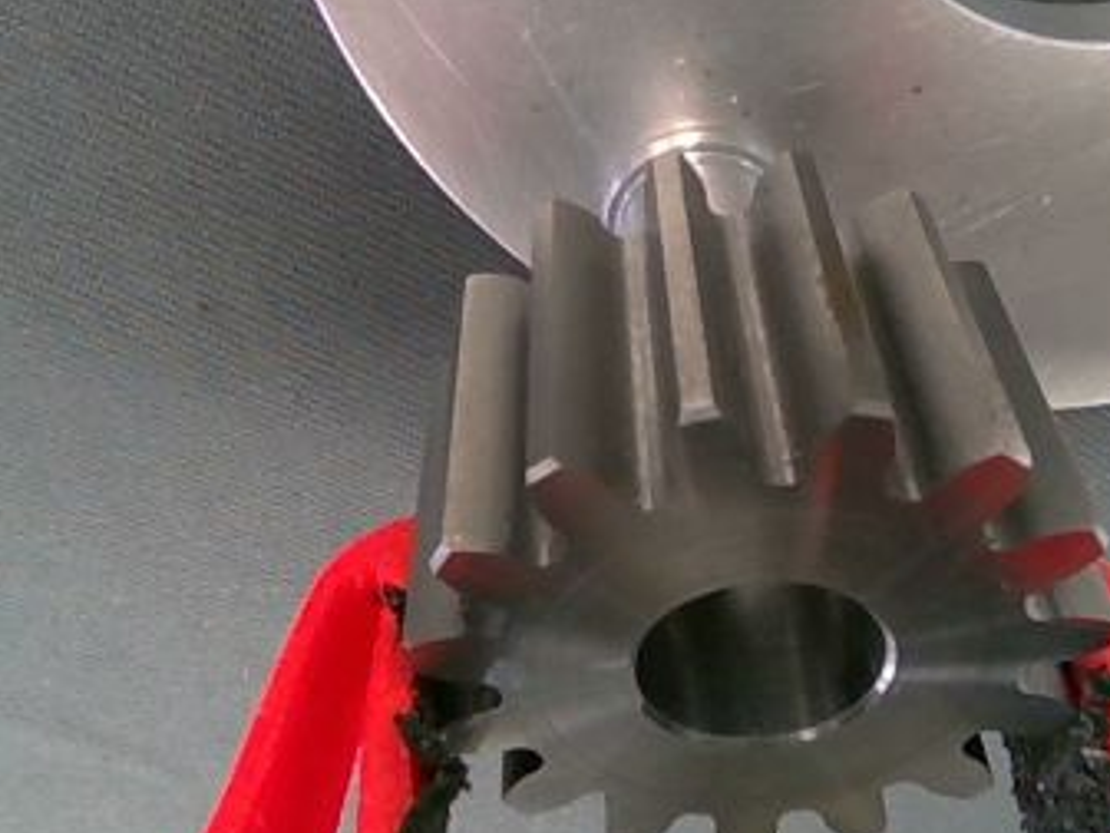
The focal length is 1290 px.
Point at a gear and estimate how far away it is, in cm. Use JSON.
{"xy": [758, 540], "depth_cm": 6.9}
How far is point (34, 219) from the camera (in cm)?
12.0
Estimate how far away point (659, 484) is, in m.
0.07
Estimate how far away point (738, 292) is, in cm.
7.5
